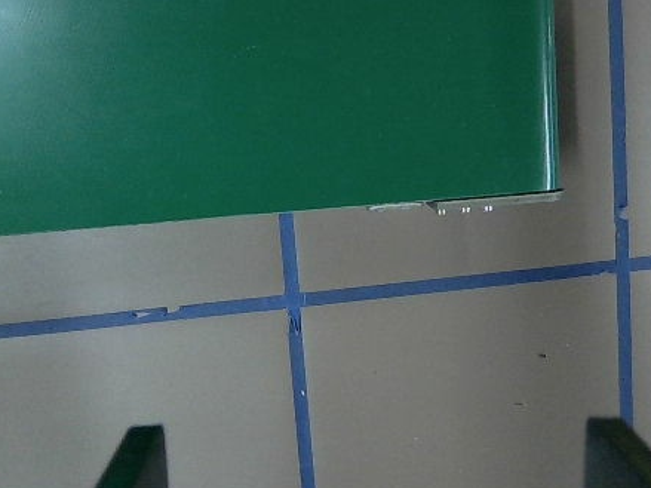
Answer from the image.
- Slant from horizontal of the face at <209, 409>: 0°
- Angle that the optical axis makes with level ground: 77°
